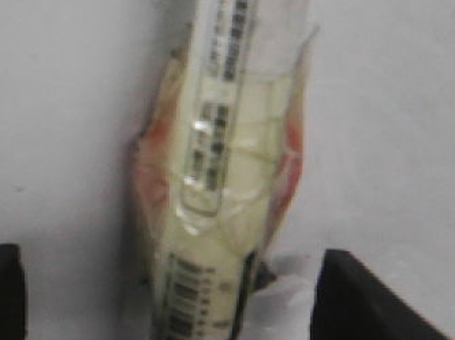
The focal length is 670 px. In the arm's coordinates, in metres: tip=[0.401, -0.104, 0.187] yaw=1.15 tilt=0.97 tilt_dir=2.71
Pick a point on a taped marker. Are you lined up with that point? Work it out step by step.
Taped marker: at (222, 77)
Where the gripper would land if lowered vertically: (171, 295)
Error right in the picture ≈ 0.004 m
Error up in the picture ≈ 0.013 m
Picture right, in the arm's axes = (cos(yaw), sin(yaw)) = (cos(1.15), sin(1.15)) = (0.408, 0.913)
Picture up, in the arm's axes = (-sin(yaw), cos(yaw)) = (-0.913, 0.408)
Move = error right × picture right + error up × picture up = 0.004 × (0.408, 0.913) + 0.013 × (-0.913, 0.408) = (-0.010, 0.009) m
Goal = tip + move = (0.401, -0.104) + (-0.010, 0.009) = (0.391, -0.095) m
Distance to move = √((-0.010)² + 0.009²) = 0.013 m
Lined up (within 0.02 m)? 0.013 < 0.02, so yes
